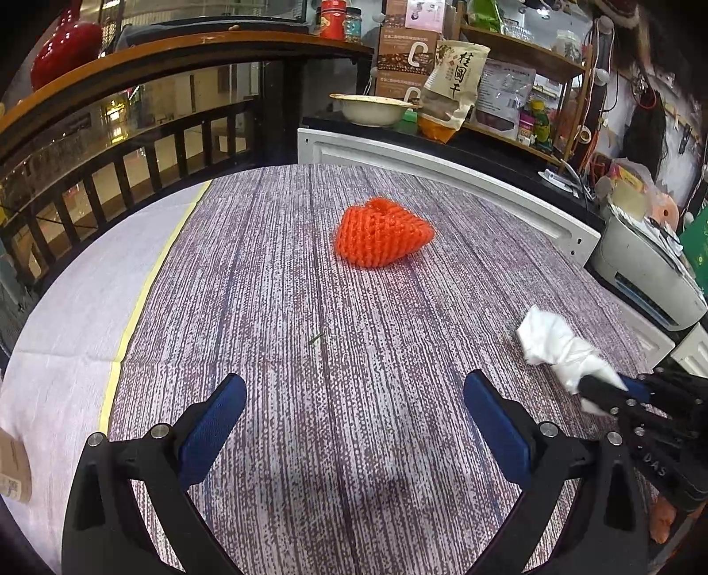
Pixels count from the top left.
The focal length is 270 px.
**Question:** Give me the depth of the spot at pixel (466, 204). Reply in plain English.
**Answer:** Looks like 14.2 inches.

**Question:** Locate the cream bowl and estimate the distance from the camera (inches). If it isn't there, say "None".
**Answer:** (374, 109), 20.0 inches

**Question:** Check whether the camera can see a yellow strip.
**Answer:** yes

